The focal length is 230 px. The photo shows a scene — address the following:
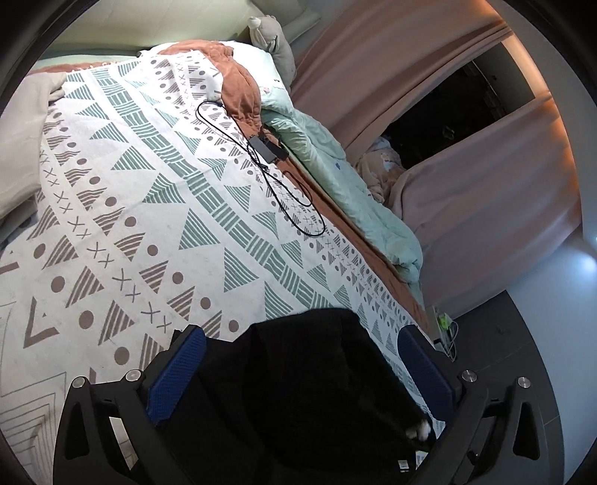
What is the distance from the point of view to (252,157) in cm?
53.2

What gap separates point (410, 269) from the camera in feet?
3.45

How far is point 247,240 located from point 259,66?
0.73 meters

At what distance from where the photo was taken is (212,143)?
0.44 meters

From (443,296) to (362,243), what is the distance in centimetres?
126.7

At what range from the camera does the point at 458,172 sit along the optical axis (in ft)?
3.72

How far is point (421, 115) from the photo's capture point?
1.32 meters

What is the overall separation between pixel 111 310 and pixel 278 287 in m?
0.26

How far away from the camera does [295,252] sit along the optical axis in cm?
47.5

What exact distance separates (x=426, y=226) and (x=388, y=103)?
843 millimetres

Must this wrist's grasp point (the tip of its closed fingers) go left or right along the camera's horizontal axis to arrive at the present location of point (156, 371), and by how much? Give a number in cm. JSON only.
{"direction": "left", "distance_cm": 5.4}

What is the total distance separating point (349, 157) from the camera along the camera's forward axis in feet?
4.24

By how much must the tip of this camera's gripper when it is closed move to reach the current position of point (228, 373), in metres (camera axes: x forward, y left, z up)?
(0.079, 0.074, -0.085)

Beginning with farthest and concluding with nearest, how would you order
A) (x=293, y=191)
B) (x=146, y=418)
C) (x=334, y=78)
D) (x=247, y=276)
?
1. (x=334, y=78)
2. (x=293, y=191)
3. (x=247, y=276)
4. (x=146, y=418)

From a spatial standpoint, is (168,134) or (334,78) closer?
(168,134)

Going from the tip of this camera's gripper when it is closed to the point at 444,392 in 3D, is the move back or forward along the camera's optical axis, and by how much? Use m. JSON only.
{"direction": "back", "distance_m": 0.071}

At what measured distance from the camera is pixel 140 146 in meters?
0.27

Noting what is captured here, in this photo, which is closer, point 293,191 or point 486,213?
point 293,191

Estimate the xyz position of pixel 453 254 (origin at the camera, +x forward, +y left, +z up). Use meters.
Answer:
(1.431, -1.142, 0.027)

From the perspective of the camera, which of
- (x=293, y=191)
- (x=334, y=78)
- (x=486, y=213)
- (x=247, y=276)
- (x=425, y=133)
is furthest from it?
(x=425, y=133)

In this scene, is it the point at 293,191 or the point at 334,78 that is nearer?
the point at 293,191

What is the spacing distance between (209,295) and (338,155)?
3.616 feet

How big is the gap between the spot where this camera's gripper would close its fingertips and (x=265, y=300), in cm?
21.5

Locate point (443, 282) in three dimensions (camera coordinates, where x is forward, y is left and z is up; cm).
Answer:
(155.7, -114.5, -19.3)

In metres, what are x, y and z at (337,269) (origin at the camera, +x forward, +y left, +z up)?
(0.573, -0.094, -0.028)

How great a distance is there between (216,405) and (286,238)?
350 millimetres

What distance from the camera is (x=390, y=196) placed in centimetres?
133.2
